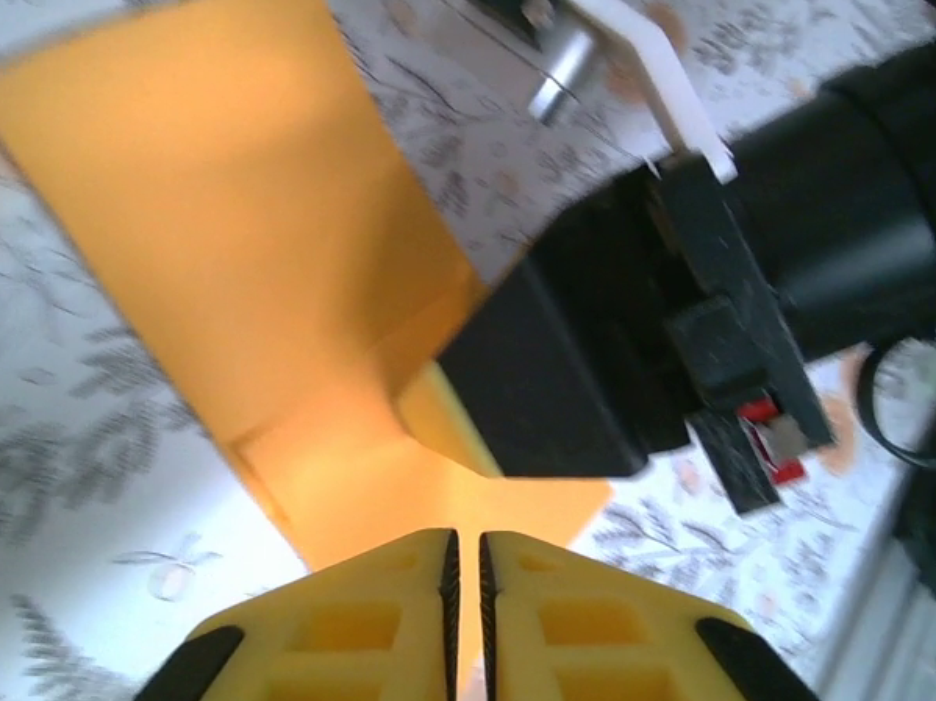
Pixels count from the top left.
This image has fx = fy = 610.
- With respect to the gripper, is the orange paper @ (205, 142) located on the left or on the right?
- Left for the orange paper @ (205, 142).
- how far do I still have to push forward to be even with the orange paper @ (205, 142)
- 106 mm in the pointing direction.
